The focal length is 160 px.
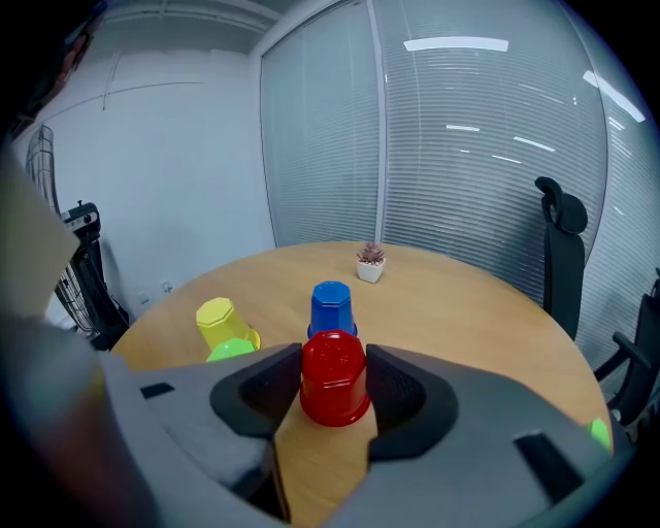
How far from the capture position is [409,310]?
0.26m

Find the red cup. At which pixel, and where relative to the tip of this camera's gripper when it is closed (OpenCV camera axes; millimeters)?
(333, 380), offset (8, 21, -16)

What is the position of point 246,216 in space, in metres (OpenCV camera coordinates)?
(-0.802, -0.492, 1.330)

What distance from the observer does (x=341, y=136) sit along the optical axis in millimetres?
726

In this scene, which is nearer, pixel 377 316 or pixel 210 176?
pixel 377 316

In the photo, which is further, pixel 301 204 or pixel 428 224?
pixel 301 204

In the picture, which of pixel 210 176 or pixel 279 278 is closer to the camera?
pixel 279 278

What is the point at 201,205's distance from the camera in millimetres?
1046

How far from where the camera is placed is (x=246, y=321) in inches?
9.72

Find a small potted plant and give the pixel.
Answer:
[370, 266]

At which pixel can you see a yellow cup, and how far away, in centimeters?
(222, 322), 15.0 centimeters

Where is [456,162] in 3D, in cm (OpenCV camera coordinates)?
(52.3, -44.3, 47.2)

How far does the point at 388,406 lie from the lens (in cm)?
7.4

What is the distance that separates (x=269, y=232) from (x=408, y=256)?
4.681 ft

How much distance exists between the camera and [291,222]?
1302mm

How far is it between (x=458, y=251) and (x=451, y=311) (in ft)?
1.80

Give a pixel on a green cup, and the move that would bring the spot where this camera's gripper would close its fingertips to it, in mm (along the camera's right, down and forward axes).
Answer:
(228, 352), offset (-83, 21, 5)

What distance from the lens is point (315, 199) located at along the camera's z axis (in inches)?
40.88

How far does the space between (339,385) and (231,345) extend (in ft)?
0.33

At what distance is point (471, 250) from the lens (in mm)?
572

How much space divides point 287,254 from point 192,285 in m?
0.30

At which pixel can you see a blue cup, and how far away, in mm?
(331, 305), 174 mm
